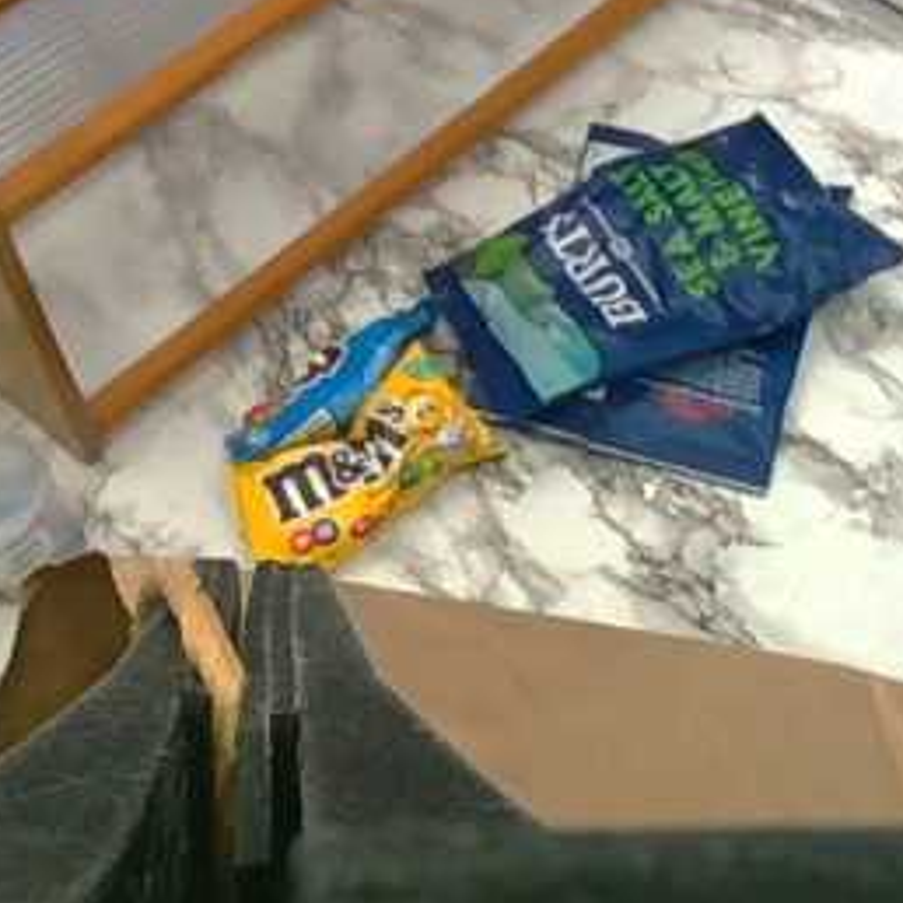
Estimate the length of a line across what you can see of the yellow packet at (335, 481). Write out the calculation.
Actual span ~ 11.1 cm
Endpoints: (245, 542), (460, 397)
Span in the image = sqrt((460 - 245)**2 + (542 - 397)**2) = 259 px
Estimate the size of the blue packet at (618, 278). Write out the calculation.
Actual span ~ 18.0 cm
Endpoints: (463, 345), (824, 191)
Span in the image = sqrt((824 - 463)**2 + (345 - 191)**2) = 392 px
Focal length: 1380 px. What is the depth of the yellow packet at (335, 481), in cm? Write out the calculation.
Distance = focal length * actual span / span in the image = 1380 * 11.1 / 259 = 59.1 cm
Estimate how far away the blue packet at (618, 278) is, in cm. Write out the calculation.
Distance = focal length * actual span / span in the image = 1380 * 18.0 / 392 = 63.4 cm
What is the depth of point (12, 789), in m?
0.084
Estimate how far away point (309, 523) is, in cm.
58.1
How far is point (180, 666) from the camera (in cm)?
10.8
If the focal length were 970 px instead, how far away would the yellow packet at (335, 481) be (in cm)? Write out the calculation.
Distance = focal length * actual span / span in the image = 970 * 11.1 / 259 = 41.6 cm
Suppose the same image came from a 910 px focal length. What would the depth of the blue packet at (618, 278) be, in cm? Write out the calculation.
Distance = focal length * actual span / span in the image = 910 * 18.0 / 392 = 41.8 cm
